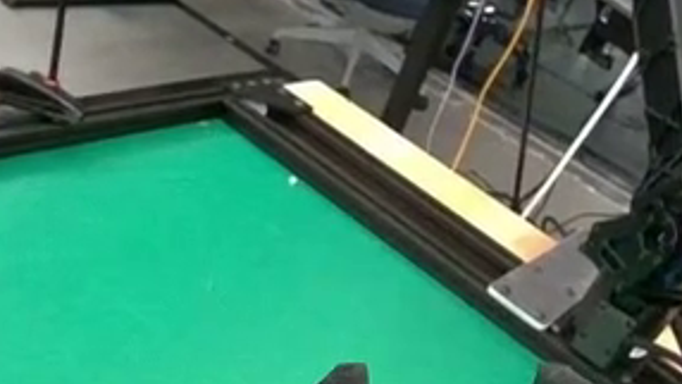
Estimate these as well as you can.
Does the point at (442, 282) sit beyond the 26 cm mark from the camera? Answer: Yes.
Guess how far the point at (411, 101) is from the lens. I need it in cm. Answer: Approx. 241.1 cm.
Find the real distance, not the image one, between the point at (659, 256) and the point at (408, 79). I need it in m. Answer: Approx. 1.937 m.
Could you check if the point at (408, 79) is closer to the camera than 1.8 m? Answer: No.
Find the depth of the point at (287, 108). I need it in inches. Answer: Approx. 28.3 in.
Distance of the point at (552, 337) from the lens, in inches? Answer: Approx. 21.3 in.
